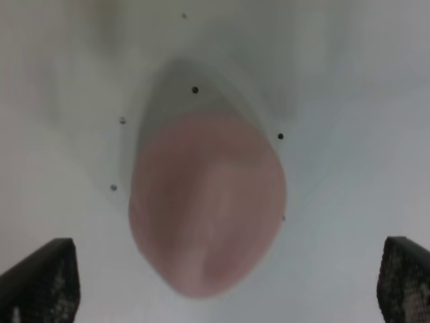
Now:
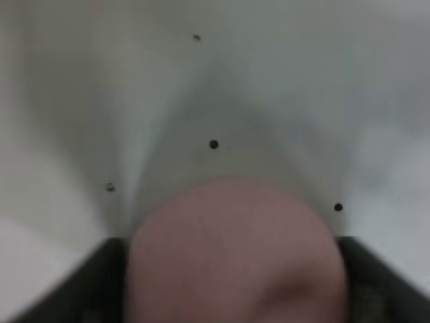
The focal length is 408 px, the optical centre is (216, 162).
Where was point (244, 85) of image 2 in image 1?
[215, 48]
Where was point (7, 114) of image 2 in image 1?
[50, 66]
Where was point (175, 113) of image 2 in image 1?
[167, 67]
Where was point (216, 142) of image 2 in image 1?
[196, 88]
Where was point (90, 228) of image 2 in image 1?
[105, 153]
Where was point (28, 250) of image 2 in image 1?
[59, 170]
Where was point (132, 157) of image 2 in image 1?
[137, 100]
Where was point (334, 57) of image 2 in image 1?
[274, 30]
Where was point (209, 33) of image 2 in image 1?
[191, 12]
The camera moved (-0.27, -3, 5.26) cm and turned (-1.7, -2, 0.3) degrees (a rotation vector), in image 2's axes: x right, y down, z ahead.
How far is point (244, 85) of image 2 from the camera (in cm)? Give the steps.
Match in image 1: (215, 48)
Lens distortion: small
Without the rotation = (215, 48) rotated by (1.7, 2, -0.3) degrees = (229, 35)
Shift in y = 35 − 85 = -50 px
Pixels from centre = 35 − 162 = -127 px
Depth = (focal length × move down − pixels from centre × move ahead) ÷ shift = (408 × (-3) − (-127) × 5.26) ÷ (-50) = (-1224 − (-668.02)) ÷ (-50) = -555.98 ÷ (-50) = 11.1 cm
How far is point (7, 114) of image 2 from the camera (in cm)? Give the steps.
Match in image 1: (50, 66)
Lens distortion: small
Without the rotation = (50, 66) rotated by (1.7, 2, -0.3) degrees = (65, 55)
Shift in y = 55 − 114 = -59 px
Pixels from centre = 55 − 162 = -107 px
Depth = (focal length × move down − pixels from centre × move ahead) ÷ shift = (408 × (-3) − (-107) × 5.26) ÷ (-59) = (-1224 − (-562.82)) ÷ (-59) = -661.18 ÷ (-59) = 11.2 cm
